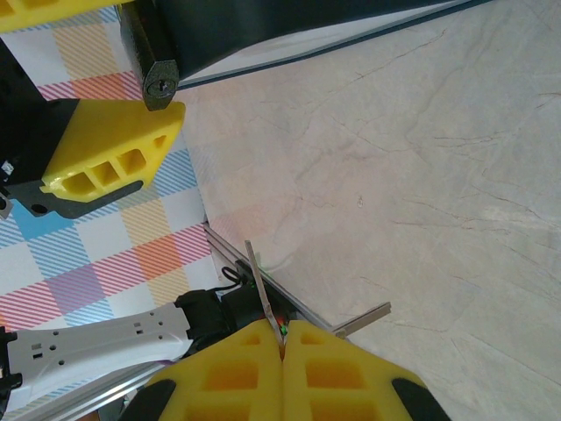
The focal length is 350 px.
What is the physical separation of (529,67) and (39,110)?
0.221m

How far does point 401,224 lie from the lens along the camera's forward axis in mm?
233

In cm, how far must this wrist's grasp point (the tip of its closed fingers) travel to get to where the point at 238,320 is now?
43.3

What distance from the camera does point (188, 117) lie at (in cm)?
61.5

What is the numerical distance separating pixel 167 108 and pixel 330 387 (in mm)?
130

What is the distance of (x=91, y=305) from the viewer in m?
0.737

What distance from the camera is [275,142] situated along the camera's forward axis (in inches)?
13.88

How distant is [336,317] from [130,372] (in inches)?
23.44

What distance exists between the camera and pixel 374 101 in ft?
0.710

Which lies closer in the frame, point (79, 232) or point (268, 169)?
point (268, 169)

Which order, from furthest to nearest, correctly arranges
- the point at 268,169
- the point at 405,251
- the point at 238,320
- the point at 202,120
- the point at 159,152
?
the point at 202,120 > the point at 238,320 > the point at 268,169 > the point at 405,251 > the point at 159,152

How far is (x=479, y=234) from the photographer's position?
0.601 ft

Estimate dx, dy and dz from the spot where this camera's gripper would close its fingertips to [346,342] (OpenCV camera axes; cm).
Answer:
(1.4, -0.5, -1.5)

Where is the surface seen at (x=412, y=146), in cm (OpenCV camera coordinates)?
(8.0, -3.8, 20.3)

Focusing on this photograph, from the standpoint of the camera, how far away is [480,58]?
15.3cm

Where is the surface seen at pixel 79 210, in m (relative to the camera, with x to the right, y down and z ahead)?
(-0.089, 0.000, 0.154)

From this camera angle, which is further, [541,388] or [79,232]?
[79,232]

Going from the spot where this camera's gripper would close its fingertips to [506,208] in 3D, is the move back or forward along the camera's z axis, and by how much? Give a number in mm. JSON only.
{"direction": "forward", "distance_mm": 73}

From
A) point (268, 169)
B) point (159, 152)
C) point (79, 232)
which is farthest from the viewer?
point (79, 232)

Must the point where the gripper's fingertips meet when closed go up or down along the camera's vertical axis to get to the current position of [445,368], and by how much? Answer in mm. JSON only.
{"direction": "down", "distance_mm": 77}

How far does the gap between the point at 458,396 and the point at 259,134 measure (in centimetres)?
29.5

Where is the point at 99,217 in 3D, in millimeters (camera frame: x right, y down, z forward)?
(-365, 11, 706)

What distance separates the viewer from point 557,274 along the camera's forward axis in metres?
0.155

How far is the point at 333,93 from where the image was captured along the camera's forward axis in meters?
0.249

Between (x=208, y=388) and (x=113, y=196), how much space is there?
0.381 ft

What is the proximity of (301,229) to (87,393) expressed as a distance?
2.223 ft
